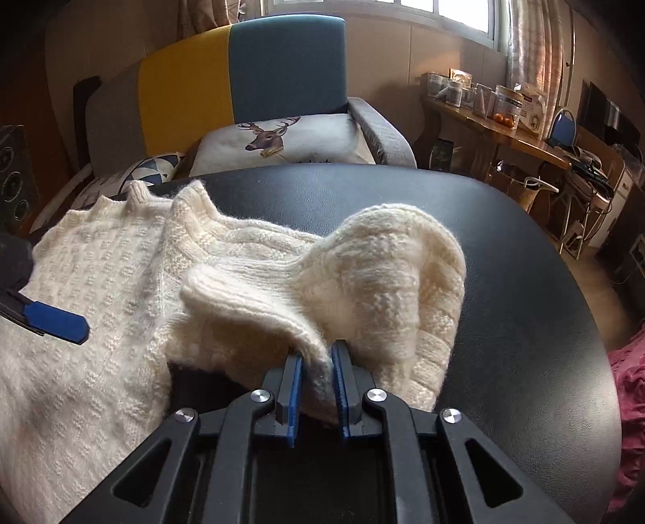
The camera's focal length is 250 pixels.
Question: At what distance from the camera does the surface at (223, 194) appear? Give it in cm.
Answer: about 28.1cm

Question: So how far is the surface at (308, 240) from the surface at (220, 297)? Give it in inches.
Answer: about 3.6in

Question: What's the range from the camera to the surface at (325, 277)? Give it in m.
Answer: about 0.118m

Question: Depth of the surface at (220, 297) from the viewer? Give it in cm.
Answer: about 12.0cm

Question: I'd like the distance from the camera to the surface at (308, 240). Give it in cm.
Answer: about 19.0cm

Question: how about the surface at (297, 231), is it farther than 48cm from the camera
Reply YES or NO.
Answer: NO

